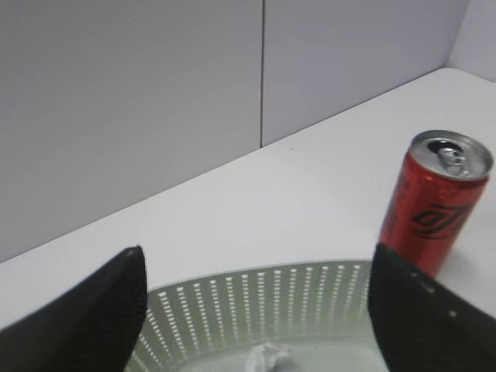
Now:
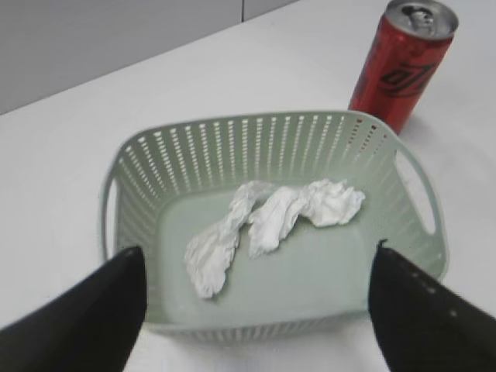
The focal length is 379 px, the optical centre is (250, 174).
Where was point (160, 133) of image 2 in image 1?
[162, 293]
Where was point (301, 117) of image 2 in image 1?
[325, 267]
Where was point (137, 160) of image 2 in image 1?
hidden
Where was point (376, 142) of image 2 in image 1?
hidden
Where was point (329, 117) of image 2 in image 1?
[357, 266]
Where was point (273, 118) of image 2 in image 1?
[293, 270]
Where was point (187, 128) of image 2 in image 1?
[194, 285]
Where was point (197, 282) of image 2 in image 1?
out of view
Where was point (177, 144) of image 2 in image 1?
[182, 303]
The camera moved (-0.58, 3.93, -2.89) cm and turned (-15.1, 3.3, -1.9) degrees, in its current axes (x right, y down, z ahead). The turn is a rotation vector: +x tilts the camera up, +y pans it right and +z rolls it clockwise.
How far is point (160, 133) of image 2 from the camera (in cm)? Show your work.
Same point in image 1: (162, 293)
Lens distortion: small
With the camera's turn undone = (162, 293) rotated by (15.1, -3.3, 1.9) degrees = (141, 187)
Shift in y = 187 − 133 = 54 px
Pixels from centre = 187 − 174 = 13 px
Depth = (focal length × move down − pixels from centre × move ahead) ÷ shift = (379 × 3.93 − 13 × (-2.89)) ÷ 54 = (1489.47 − (-37.57)) ÷ 54 = 1527.04 ÷ 54 = 28.3 cm
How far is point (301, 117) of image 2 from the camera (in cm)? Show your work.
Same point in image 1: (325, 267)
Lens distortion: small
With the camera's turn undone = (325, 267) rotated by (15.1, -3.3, 1.9) degrees = (299, 167)
Shift in y = 167 − 117 = 50 px
Pixels from centre = 167 − 174 = -7 px
Depth = (focal length × move down − pixels from centre × move ahead) ÷ shift = (379 × 3.93 − (-7) × (-2.89)) ÷ 50 = (1489.47 − 20.23) ÷ 50 = 1469.24 ÷ 50 = 29.4 cm
